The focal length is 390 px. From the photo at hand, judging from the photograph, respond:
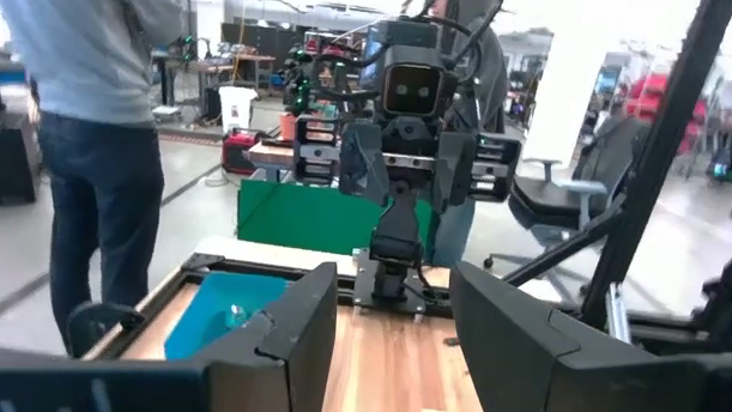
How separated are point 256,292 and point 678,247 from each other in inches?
159.03

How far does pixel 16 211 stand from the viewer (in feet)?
9.042

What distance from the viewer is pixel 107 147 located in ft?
3.450

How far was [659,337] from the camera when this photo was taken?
0.675 meters

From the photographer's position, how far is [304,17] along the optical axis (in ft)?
15.736

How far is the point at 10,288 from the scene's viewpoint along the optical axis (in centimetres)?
198.3

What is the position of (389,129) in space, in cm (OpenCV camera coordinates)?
(2.0, -6.2, 32.1)

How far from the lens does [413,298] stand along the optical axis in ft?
2.273

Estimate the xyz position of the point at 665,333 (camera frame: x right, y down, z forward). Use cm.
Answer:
(53.9, 23.0, 69.2)

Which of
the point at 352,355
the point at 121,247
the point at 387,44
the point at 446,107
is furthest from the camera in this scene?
the point at 121,247

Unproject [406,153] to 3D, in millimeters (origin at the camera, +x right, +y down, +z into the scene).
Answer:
(34, -43, 324)

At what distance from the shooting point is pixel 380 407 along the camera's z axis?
1.618ft

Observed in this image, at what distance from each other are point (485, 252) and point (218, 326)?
2519 millimetres

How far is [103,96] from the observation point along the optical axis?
100.8 centimetres

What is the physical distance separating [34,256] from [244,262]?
231.5 cm

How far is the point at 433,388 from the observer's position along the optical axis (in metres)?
0.532

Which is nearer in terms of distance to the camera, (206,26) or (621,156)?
(621,156)

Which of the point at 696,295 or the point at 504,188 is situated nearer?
the point at 504,188

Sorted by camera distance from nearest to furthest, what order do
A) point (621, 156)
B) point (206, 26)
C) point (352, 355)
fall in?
1. point (352, 355)
2. point (621, 156)
3. point (206, 26)

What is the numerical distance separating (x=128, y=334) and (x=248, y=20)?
5.213 meters

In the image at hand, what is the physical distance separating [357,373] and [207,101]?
220.54 inches

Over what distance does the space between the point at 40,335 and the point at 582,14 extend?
497.1 cm

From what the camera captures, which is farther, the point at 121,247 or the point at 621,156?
the point at 621,156
